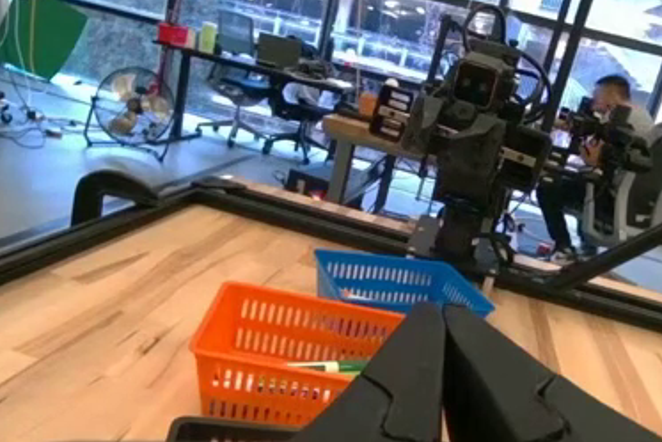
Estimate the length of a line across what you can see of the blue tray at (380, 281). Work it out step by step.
True size: about 15.9 cm
Opposite edges: (317, 275), (480, 293)
Size in the image = sqrt((480 - 317)^2 + (293 - 275)^2) = 164 px
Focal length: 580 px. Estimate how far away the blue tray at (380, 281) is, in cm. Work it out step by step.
Depth = focal length * true size / size in the image = 580 * 15.9 / 164 = 56.2 cm
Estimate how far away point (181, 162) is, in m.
3.860
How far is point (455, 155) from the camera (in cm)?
55.9
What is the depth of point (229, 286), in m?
0.446
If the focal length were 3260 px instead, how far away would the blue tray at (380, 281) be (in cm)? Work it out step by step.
Depth = focal length * true size / size in the image = 3260 * 15.9 / 164 = 316.1 cm
